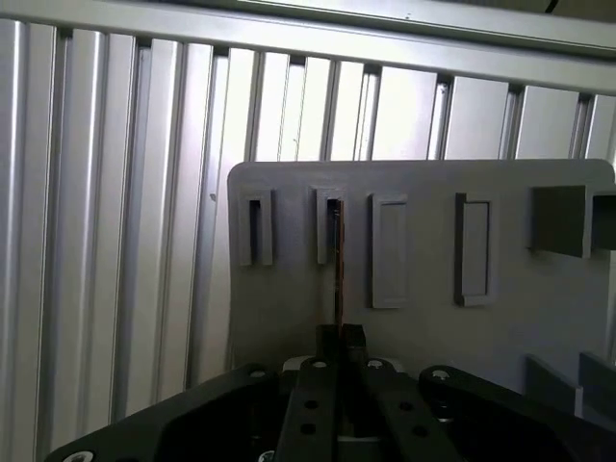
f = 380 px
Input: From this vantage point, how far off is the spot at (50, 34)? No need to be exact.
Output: 191 millimeters
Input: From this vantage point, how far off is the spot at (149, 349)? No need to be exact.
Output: 207 millimeters
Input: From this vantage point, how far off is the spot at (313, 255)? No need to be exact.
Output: 195 millimeters
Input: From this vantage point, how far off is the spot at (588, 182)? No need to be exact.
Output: 201 millimeters
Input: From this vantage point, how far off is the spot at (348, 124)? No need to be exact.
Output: 200 millimeters
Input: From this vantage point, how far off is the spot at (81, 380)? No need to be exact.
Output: 207 millimeters
